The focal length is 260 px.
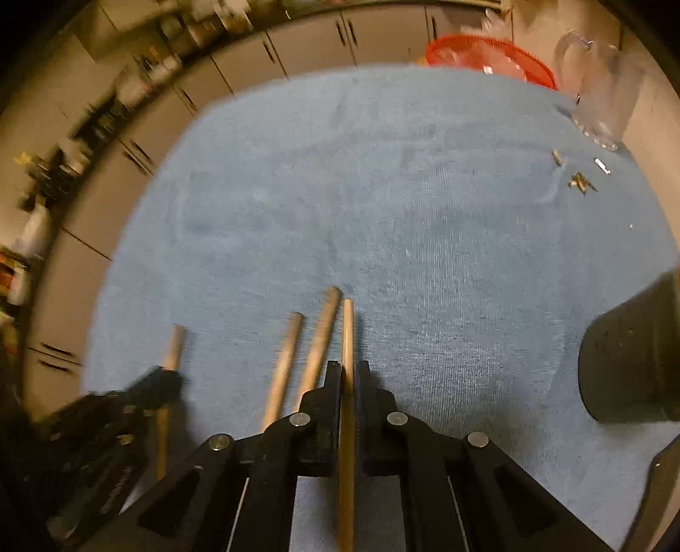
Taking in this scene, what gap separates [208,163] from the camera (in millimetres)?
250

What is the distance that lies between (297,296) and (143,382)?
12.2cm

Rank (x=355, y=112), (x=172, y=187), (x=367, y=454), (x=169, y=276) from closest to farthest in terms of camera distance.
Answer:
(x=367, y=454), (x=169, y=276), (x=355, y=112), (x=172, y=187)

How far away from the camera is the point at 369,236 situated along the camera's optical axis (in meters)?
0.166

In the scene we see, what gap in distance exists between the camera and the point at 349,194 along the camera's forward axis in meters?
0.182

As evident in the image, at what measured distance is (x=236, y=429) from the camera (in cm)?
14.2

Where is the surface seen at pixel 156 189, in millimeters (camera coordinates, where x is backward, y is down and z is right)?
(-269, -154, -258)

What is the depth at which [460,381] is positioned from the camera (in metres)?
0.126

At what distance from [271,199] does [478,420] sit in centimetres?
21.4

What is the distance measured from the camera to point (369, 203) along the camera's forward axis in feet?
0.576

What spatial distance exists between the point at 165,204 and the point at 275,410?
10.60 inches

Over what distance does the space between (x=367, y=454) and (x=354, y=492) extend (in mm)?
74

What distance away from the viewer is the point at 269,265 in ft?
0.576

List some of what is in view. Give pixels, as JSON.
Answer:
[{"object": "black utensil holder", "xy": [621, 365]}, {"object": "clear glass jug", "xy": [604, 89]}, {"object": "red basket", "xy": [489, 53]}]

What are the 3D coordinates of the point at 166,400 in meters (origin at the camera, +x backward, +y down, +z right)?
(-0.136, 0.067, -0.118)

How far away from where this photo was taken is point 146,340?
0.183 meters

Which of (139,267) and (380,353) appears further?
(139,267)

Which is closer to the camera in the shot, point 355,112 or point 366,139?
point 366,139
